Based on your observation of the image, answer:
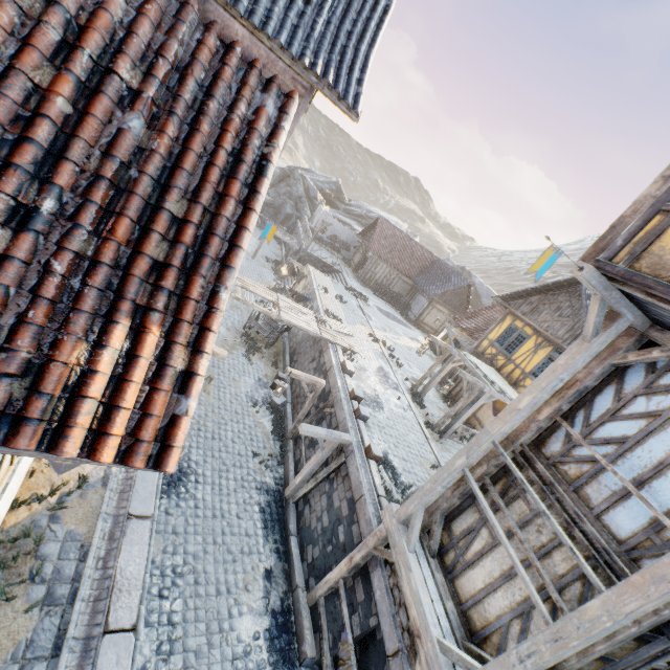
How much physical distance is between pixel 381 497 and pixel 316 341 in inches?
369

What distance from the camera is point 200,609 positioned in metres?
7.33

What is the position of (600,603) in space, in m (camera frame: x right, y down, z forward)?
(3.18, 3.22, 4.01)

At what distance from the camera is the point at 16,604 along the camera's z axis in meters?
3.90

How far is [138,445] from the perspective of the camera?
246 cm

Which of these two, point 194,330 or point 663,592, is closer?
point 194,330

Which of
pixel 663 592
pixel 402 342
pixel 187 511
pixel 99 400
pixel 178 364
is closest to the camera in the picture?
pixel 99 400

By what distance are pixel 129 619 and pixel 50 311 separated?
4.30 m

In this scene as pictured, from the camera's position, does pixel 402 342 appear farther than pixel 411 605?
Yes

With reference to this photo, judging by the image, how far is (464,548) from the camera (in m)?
6.66

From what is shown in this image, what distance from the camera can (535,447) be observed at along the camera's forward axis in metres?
6.38

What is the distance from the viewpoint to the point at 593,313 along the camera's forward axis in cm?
522

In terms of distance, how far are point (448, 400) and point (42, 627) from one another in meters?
17.9

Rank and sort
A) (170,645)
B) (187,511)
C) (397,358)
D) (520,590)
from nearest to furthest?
(520,590) < (170,645) < (187,511) < (397,358)

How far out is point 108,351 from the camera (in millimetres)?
2410

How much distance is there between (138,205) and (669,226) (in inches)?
241

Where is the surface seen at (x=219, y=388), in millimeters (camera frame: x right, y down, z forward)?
(-4789, 2232, 13867)

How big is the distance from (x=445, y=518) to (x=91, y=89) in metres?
8.64

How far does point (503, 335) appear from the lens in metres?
18.2

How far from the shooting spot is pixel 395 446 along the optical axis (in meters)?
11.7

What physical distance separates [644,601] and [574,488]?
1952 mm

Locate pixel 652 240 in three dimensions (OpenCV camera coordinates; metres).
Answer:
(4.18, -1.25, 4.41)
